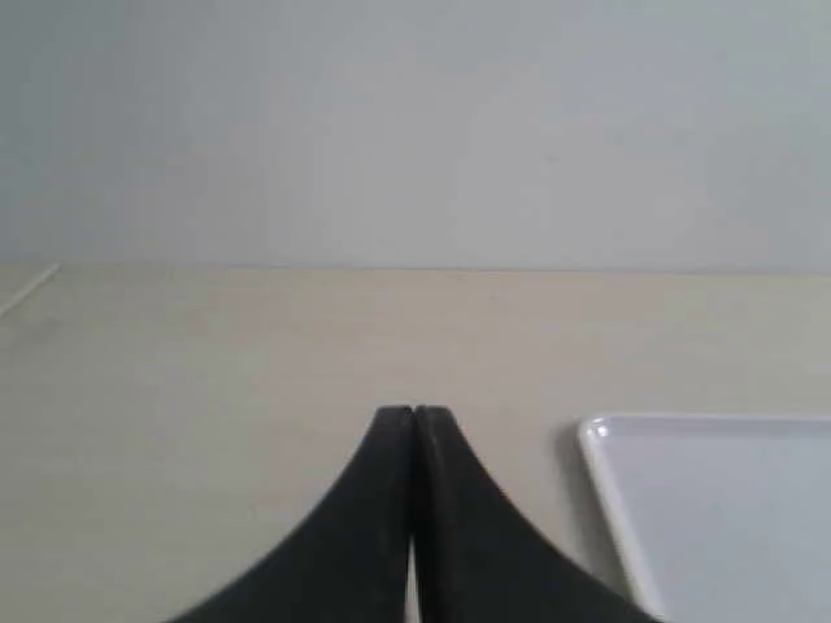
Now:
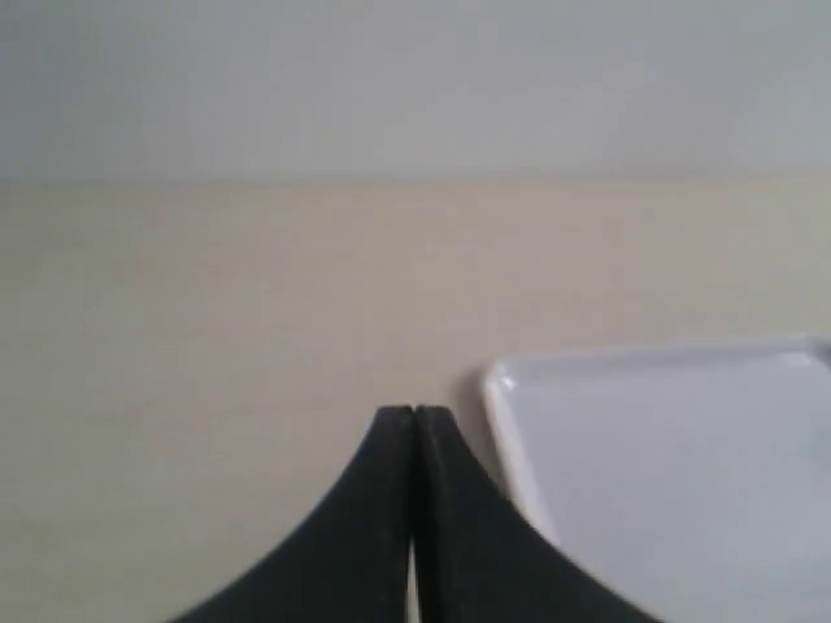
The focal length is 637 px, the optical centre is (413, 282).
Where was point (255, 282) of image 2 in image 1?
[387, 344]
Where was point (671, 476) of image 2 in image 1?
[757, 518]
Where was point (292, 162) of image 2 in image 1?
[421, 259]
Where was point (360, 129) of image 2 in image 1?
[479, 233]
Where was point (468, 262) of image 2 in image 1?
[569, 343]
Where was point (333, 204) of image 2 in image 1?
[452, 293]
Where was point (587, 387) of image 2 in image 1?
[678, 444]
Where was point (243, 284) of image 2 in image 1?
[378, 345]
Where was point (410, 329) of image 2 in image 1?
[517, 387]
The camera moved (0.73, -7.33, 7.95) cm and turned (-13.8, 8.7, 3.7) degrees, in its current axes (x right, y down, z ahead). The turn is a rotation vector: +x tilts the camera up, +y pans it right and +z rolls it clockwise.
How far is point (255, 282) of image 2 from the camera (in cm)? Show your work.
Match in image 1: (387, 344)
Lens distortion: small
Without the rotation = (387, 344) rotated by (13.8, -8.7, -3.7) degrees = (287, 194)
Shift in y = 194 - 282 = -88 px
Pixels from centre = 194 - 282 = -88 px
Depth = (focal length * move down - pixels from centre * move ahead) / shift = (637 * (-7.33) - (-88) * 7.95) / (-88) = (-4669.21 - (-699.6)) / (-88) = -3969.61 / (-88) = 45.1 cm
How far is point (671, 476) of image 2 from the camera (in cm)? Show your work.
Match in image 1: (757, 518)
Lens distortion: small
Without the rotation = (757, 518) rotated by (13.8, -8.7, -3.7) degrees = (635, 329)
Shift in y = 329 - 476 = -147 px
Pixels from centre = 329 - 282 = 47 px
Depth = (focal length * move down - pixels from centre * move ahead) / shift = (637 * (-7.33) - 47 * 7.95) / (-147) = (-4669.21 - 373.65) / (-147) = -5042.86 / (-147) = 34.3 cm
